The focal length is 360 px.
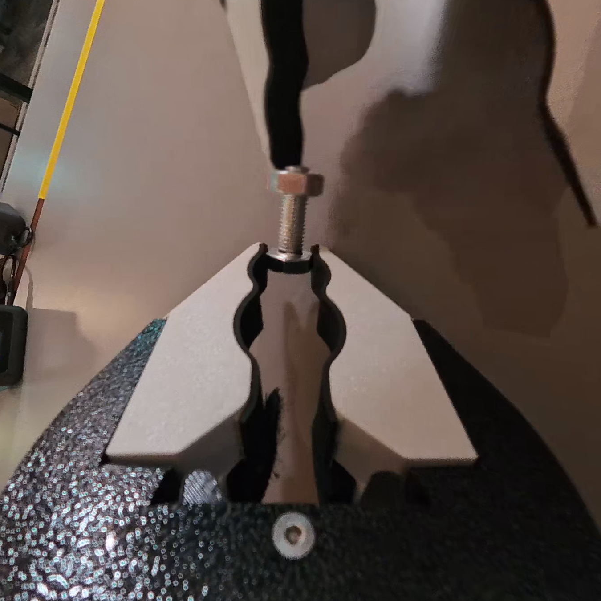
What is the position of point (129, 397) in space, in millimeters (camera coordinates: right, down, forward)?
(-35, 20, 73)

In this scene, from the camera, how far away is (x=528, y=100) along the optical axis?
0.382 feet

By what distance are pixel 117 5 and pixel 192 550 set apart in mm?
471

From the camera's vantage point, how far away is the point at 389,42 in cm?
15.0

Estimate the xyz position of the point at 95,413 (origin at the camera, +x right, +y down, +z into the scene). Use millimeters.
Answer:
(-40, 22, 70)

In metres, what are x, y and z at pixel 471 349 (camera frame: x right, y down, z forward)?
(0.054, 0.015, 0.116)

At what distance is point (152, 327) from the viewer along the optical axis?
0.300 feet

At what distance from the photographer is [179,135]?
9.33 inches

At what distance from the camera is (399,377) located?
80 mm

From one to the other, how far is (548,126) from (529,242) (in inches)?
1.97

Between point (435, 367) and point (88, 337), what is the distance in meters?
0.263

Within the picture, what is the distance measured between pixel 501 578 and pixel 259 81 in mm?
131

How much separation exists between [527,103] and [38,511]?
0.162 m

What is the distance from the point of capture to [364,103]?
0.154m

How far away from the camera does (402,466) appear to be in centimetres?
6.5

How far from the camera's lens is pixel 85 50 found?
37.5cm

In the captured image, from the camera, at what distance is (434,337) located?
0.091 meters

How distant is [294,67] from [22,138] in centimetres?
53.2
